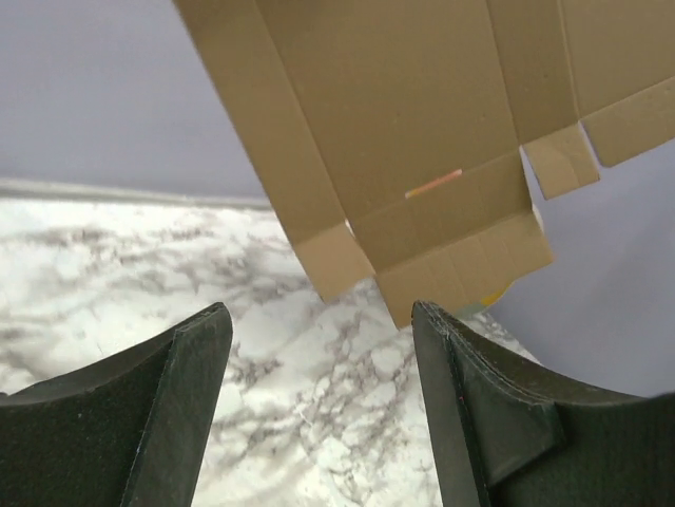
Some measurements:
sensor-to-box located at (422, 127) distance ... 345 millimetres
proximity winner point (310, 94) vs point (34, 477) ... Point (34, 477)
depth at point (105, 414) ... 69 millimetres
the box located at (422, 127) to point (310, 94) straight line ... 97 millimetres
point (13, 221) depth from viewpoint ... 476 millimetres
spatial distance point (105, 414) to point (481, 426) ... 68 millimetres
